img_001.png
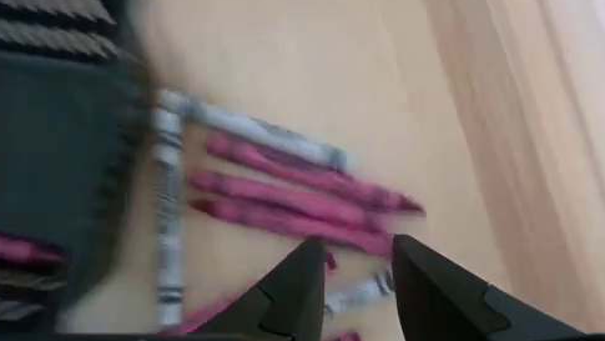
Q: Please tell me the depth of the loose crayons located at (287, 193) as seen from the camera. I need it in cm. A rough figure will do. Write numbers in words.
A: sixteen centimetres
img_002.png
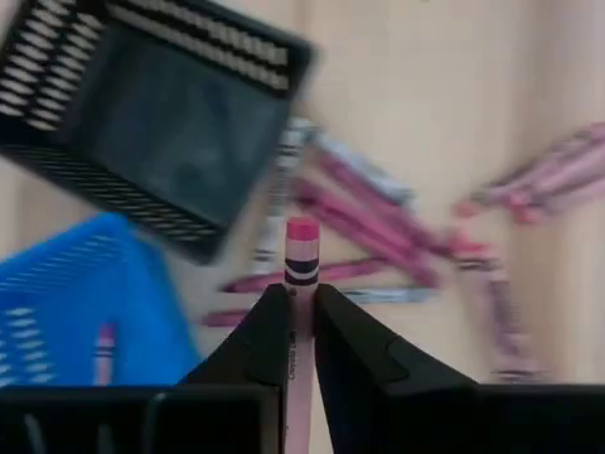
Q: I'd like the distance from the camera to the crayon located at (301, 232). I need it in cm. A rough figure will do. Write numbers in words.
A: ten centimetres
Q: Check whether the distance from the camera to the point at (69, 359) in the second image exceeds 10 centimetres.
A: yes
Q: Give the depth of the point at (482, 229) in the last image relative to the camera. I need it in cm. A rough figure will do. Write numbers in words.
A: twenty-three centimetres
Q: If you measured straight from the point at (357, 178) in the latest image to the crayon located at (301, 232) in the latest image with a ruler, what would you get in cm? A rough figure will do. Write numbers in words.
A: fourteen centimetres
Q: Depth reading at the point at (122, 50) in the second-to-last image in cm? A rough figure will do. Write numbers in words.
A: thirteen centimetres
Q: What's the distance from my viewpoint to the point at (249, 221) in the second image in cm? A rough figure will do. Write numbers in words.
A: twenty-four centimetres
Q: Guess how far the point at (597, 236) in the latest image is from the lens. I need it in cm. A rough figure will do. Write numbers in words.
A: twenty-two centimetres
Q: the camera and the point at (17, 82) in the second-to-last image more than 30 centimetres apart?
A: no
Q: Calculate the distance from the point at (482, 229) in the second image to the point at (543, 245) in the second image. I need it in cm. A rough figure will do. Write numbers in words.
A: three centimetres
